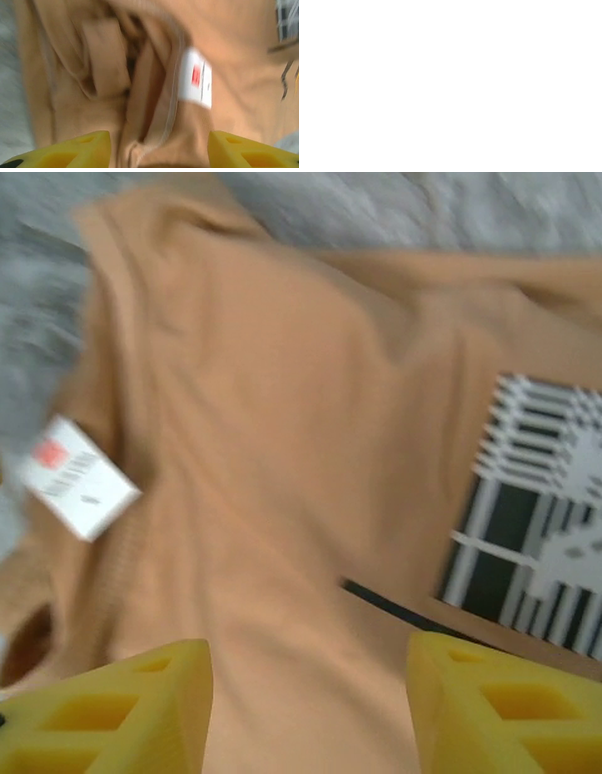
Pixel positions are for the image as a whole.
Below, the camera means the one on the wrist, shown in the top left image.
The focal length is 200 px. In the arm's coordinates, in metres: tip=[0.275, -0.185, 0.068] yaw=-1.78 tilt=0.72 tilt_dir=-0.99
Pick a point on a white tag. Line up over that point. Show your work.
White tag: at (195, 76)
Where the gripper would land: (132, 127)
Error right in the picture ≈ 0.022 m
Error up in the picture ≈ 0.031 m
Picture right, in the arm's axes = (cos(yaw), sin(yaw)) = (cos(-1.78), sin(-1.78)) = (-0.208, -0.978)
Picture up, in the arm's axes = (-sin(yaw), cos(yaw)) = (0.978, -0.208)
Move = error right · picture right + error up · picture up = 0.022 · (-0.208, -0.978) + 0.031 · (0.978, -0.208) = (0.026, -0.028) m
New position = tip + move = (0.275, -0.185) + (0.026, -0.028) = (0.301, -0.213) m
Length of the move = √(0.026² + (-0.028)²) = 0.038 m
Lined up before the move (within 0.02 m)? 0.038 ≥ 0.02, so no
